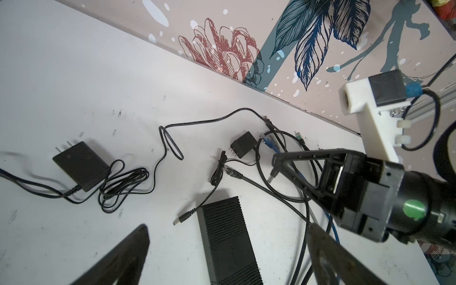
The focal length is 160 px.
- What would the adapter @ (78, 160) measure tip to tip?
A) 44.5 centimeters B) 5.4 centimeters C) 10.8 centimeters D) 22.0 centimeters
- B) 5.4 centimeters
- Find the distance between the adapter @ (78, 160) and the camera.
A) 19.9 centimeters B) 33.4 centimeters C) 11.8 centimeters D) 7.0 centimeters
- A) 19.9 centimeters
